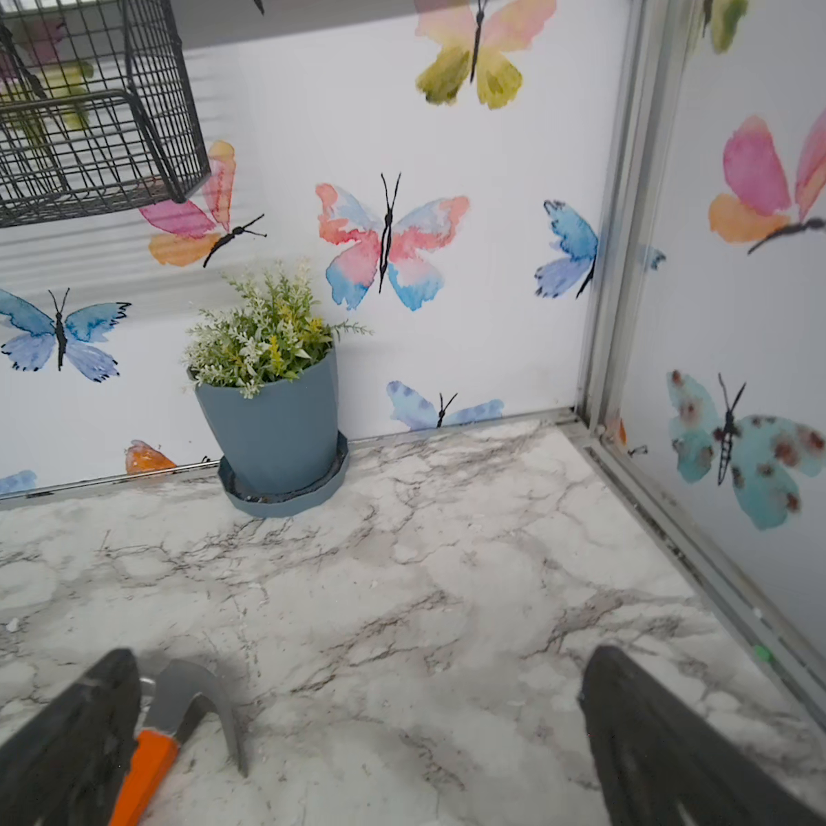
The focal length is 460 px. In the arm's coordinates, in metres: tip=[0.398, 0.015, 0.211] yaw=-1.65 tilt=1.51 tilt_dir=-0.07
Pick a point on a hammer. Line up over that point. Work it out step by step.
Hammer: at (189, 692)
Where the gripper would land: below the picture
Offset right in the picture: about -0.132 m
Offset up in the picture: about 0.118 m
Picture right, in the arm's axes = (cos(yaw), sin(yaw)) = (cos(-1.65), sin(-1.65)) = (-0.079, -0.997)
Picture up, in the arm's axes = (-sin(yaw), cos(yaw)) = (0.997, -0.079)
Move = offset right * picture right + offset up * picture up = -0.132 * (-0.079, -0.997) + 0.118 * (0.997, -0.079) = (0.128, 0.122) m
Target = tip + move = (0.398, 0.015) + (0.128, 0.122) = (0.526, 0.137) m
Length of the move = sqrt(0.128^2 + 0.122^2) = 0.177 m
Lined up before the move (within 0.02 m)? 0.177 >= 0.02, so no
